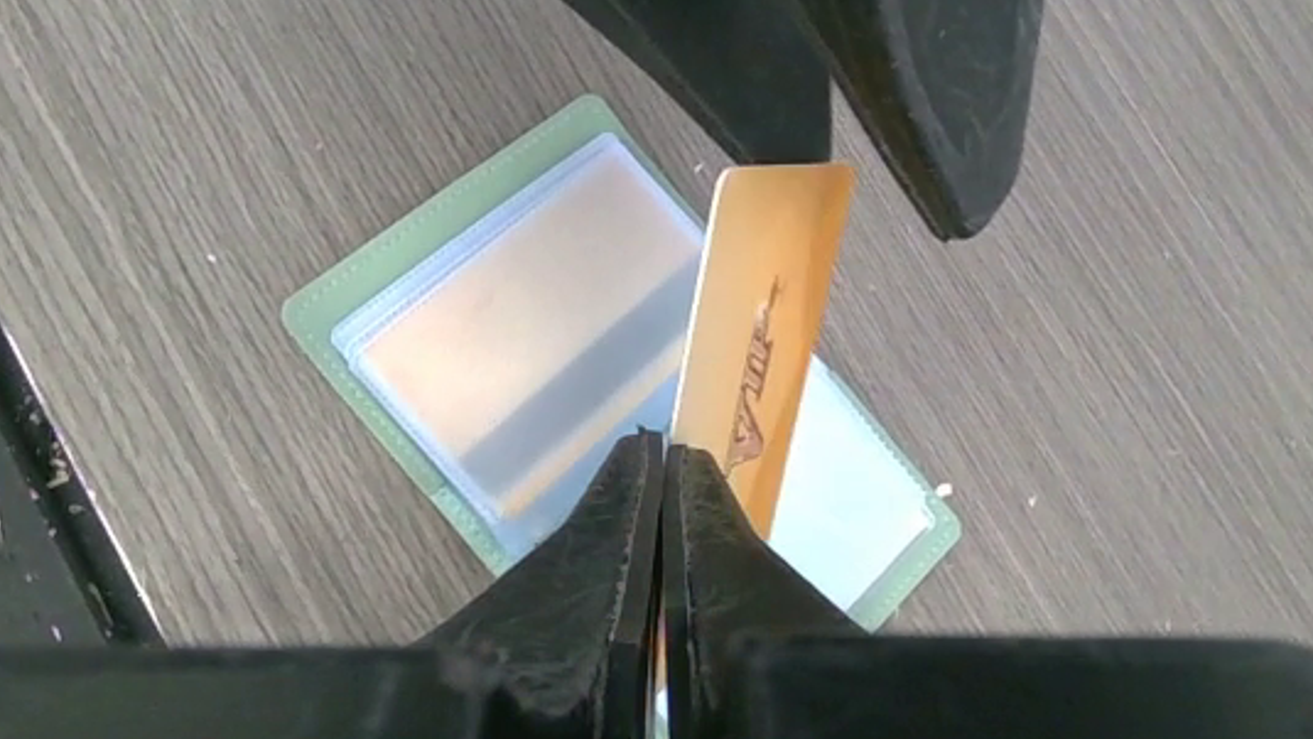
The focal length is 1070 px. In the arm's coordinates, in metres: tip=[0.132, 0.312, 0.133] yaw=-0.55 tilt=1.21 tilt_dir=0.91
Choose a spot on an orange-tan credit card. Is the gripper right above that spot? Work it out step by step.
Orange-tan credit card: pixel (776, 214)
Going straight down, the gripper lands at: (523, 558)
Offset right in the image ≈ 0.012 m
Offset up in the image ≈ 0.033 m
Image right, in the arm's axes = (cos(yaw), sin(yaw)) = (cos(-0.55), sin(-0.55)) = (0.853, -0.523)
Image up, in the arm's axes = (-sin(yaw), cos(yaw)) = (0.523, 0.853)
Move = offset right × image right + offset up × image up = 0.012 × (0.853, -0.523) + 0.033 × (0.523, 0.853) = (0.027, 0.022) m
Target = tip + move = (0.132, 0.312) + (0.027, 0.022) = (0.159, 0.334) m
Length of the move = √(0.027² + 0.022²) = 0.035 m
Lined up (within 0.02 m)? 0.035 ≥ 0.02, so no
